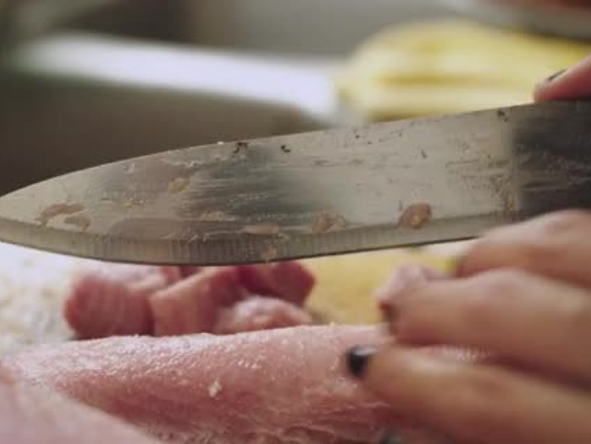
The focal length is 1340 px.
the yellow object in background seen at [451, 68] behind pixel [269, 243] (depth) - 27 centimetres
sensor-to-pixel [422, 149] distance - 40 centimetres
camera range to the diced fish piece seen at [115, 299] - 44 centimetres
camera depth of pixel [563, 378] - 33 centimetres
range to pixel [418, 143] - 40 centimetres
